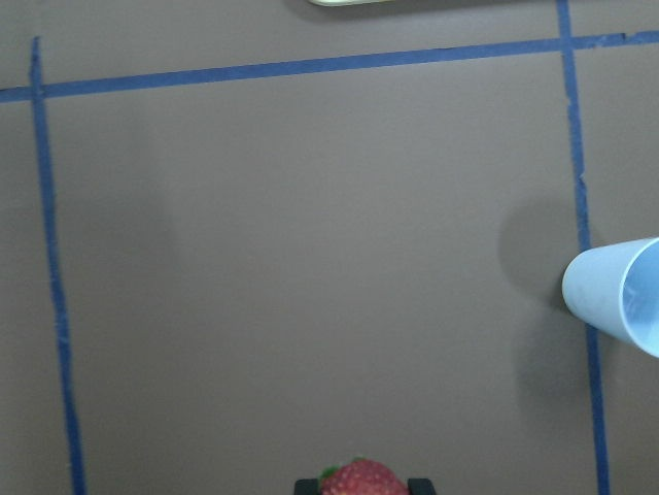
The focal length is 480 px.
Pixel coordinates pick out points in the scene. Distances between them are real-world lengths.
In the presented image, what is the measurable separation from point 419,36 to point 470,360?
249 mm

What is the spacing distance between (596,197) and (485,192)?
0.291ft

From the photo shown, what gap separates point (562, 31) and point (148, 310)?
379 mm

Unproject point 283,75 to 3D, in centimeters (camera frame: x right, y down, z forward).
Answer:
(-3.4, -12.9, 35.6)

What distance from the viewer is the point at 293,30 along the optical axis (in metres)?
0.356

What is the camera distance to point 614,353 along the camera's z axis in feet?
1.231

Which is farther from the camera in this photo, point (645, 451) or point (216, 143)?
point (645, 451)

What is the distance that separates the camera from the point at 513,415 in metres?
0.371

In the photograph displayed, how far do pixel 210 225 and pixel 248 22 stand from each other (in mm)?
152

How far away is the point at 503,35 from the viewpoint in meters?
0.366

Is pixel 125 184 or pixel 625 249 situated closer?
pixel 625 249

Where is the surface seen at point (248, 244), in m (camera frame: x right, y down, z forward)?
(-0.061, -0.004, 0.357)

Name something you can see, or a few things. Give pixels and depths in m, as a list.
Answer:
- small red strawberry (362, 479): 0.147 m

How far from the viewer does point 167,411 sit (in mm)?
355

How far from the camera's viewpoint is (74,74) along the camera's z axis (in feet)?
1.136

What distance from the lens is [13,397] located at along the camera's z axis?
34.8 cm

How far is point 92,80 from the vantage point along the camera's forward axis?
346 millimetres
